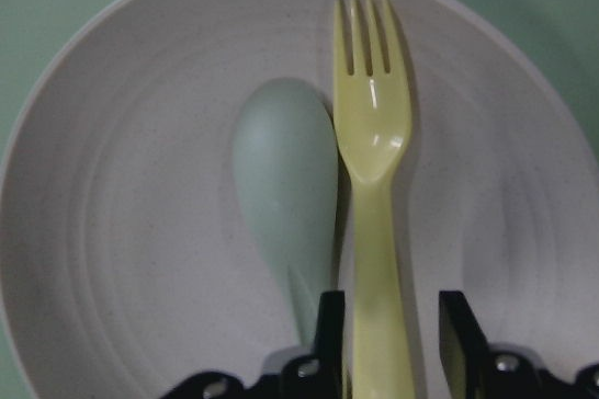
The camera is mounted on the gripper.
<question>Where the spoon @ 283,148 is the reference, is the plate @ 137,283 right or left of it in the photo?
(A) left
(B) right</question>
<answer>(A)</answer>
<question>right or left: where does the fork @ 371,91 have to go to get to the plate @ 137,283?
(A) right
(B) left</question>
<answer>(B)</answer>
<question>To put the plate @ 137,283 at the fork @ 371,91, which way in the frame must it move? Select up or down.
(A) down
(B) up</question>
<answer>(B)</answer>
